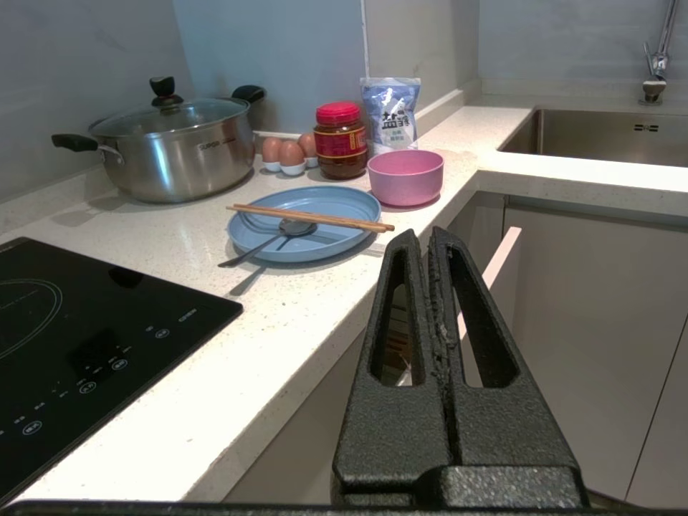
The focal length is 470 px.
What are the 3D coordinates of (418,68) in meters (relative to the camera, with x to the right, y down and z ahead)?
(0.153, -0.387, 0.933)

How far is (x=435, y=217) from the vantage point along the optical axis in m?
0.650

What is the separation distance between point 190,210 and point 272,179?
16.7 cm

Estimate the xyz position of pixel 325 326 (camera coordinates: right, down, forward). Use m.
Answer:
(-0.018, 0.068, 0.458)

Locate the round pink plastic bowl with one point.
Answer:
(405, 175)

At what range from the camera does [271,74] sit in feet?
2.905

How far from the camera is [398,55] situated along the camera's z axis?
2.806ft

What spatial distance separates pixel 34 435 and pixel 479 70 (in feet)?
4.168

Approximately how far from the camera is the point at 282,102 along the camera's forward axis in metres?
0.908

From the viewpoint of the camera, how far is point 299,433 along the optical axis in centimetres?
48.6

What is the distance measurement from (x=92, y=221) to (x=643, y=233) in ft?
2.882

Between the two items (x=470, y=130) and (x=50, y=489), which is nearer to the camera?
(x=50, y=489)

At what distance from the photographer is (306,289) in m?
0.519

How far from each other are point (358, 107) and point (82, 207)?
1.634 ft

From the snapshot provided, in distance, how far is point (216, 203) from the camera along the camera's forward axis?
76.7 cm

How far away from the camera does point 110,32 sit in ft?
2.697

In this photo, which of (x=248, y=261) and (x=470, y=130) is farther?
(x=470, y=130)

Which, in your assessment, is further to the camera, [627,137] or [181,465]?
[627,137]
